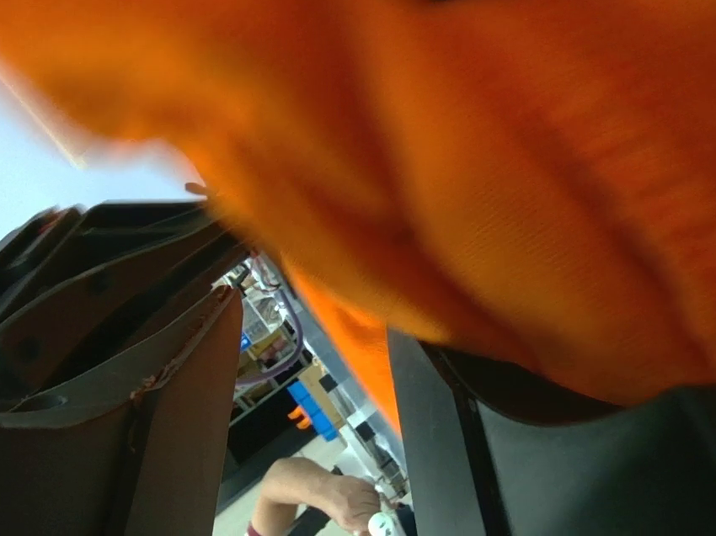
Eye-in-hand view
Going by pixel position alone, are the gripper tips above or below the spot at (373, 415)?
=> above
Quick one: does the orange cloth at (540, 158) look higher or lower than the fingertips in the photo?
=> higher
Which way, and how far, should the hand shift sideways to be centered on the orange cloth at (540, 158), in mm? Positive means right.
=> +38
